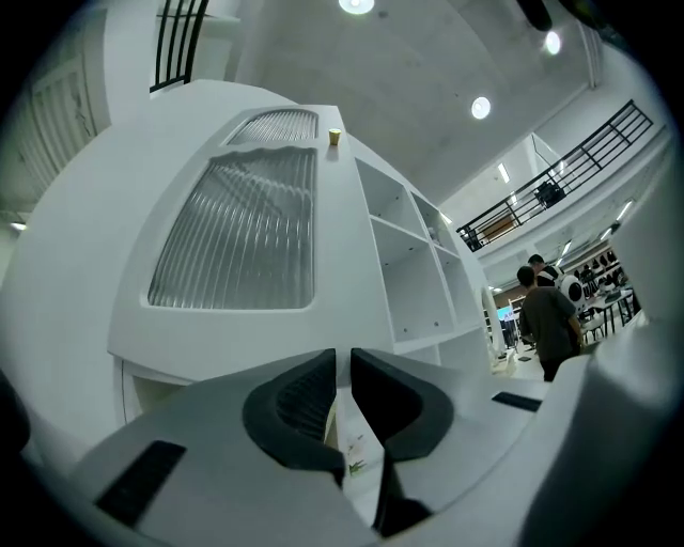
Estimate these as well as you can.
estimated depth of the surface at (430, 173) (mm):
4365
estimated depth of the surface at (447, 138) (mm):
3322
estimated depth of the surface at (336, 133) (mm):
213
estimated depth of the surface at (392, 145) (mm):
3942
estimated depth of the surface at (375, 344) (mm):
122
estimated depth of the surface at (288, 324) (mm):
119
